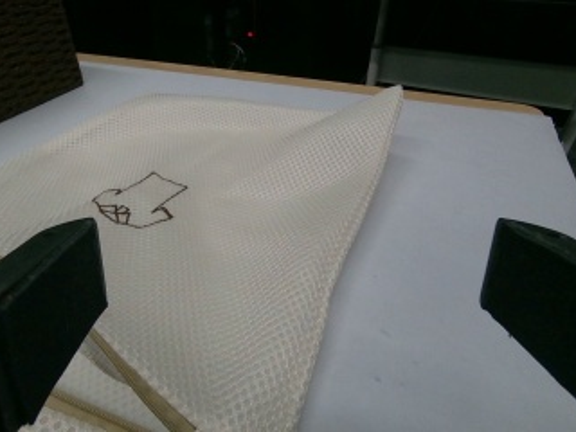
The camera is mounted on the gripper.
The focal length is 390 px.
<question>Estimate the distance between the camera and pixel (207, 395). [m]</question>
<answer>Approx. 0.162 m</answer>
<question>Does pixel (373, 290) appear deeper in the image than pixel (409, 179)? True or false?</question>
<answer>False</answer>
<question>Has pixel (465, 54) got more than 0.7 m of space between it and the camera? True or false?</question>
<answer>True</answer>
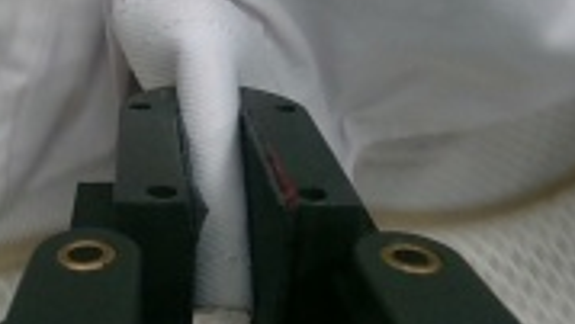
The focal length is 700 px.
<question>Estimate the distance between the camera and pixel (258, 271). [m]</question>
<answer>Approx. 0.084 m</answer>
<question>Does pixel (126, 277) appear deeper in the image than pixel (226, 267)? True or false?</question>
<answer>False</answer>
<question>Has pixel (255, 107) got more than 0.2 m of space between it and the camera? True or false?</question>
<answer>False</answer>
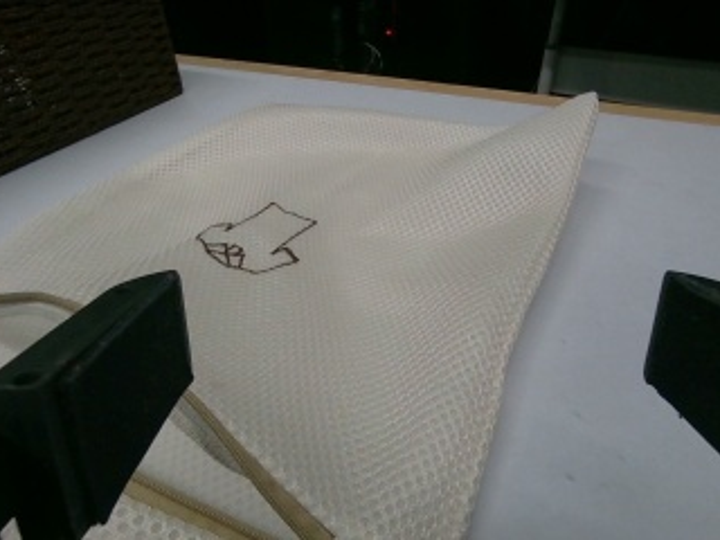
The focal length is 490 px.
<question>Estimate the distance between the camera and pixel (221, 190). [m]</question>
<answer>Approx. 0.326 m</answer>
<question>Does pixel (570, 421) appear deeper in the image than pixel (559, 185)? True or false?</question>
<answer>False</answer>
<question>Has pixel (208, 75) got more than 1 m of space between it and the camera? True or false?</question>
<answer>False</answer>
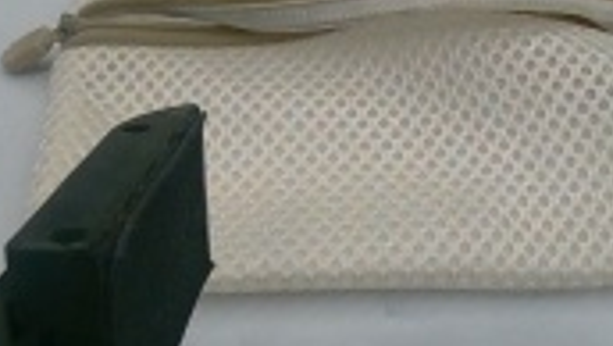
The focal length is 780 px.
<question>Estimate the distance between the camera and pixel (115, 80). [m]</question>
<answer>Approx. 0.197 m</answer>
<question>Does pixel (297, 5) appear deeper in the image than pixel (65, 280)? True or false?</question>
<answer>True</answer>
<question>Has pixel (162, 148) got more than 0.047 m of space between it and the camera? True or false?</question>
<answer>True</answer>
